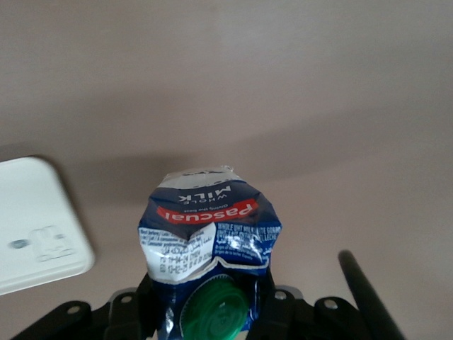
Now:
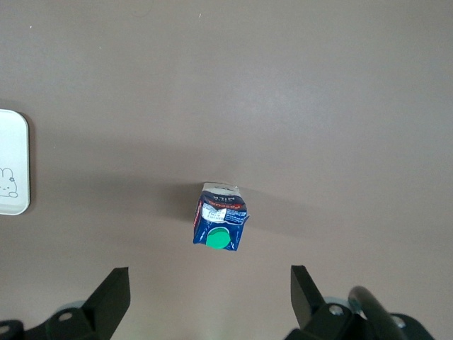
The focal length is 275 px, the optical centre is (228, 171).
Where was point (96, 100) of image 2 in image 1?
[129, 104]
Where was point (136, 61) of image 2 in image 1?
[166, 33]
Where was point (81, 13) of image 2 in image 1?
out of view
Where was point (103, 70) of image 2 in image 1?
[125, 60]
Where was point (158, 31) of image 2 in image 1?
out of view
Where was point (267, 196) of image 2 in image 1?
[364, 151]
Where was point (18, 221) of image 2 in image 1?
[88, 276]
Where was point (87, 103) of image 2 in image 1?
[119, 113]
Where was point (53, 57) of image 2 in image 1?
[48, 64]
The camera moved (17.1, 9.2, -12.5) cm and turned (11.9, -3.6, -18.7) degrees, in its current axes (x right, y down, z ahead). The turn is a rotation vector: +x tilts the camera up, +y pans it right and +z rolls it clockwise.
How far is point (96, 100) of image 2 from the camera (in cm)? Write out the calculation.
Same point in image 1: (129, 104)
Lens distortion: small
Without the rotation = (129, 104) rotated by (-11.9, 3.6, 18.7) degrees = (167, 138)
Disparity in x = 167 − 96 = 71 px
Pixels from centre = 167 − 228 = -61 px
Depth = (focal length × move right − pixels from centre × move ahead) ÷ disparity = (275 × 17.1 − (-61) × (-12.5)) ÷ 71 = (4702.5 − 762.5) ÷ 71 = 3940 ÷ 71 = 55.5 cm
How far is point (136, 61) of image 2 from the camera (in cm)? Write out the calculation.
Same point in image 1: (166, 33)
Lens distortion: small
Without the rotation = (166, 33) rotated by (-11.9, 3.6, 18.7) degrees = (222, 90)
Disparity in x = 222 − 136 = 86 px
Pixels from centre = 222 − 228 = -6 px
Depth = (focal length × move right − pixels from centre × move ahead) ÷ disparity = (275 × 17.1 − (-6) × (-12.5)) ÷ 86 = (4702.5 − 75) ÷ 86 = 4627.5 ÷ 86 = 53.8 cm
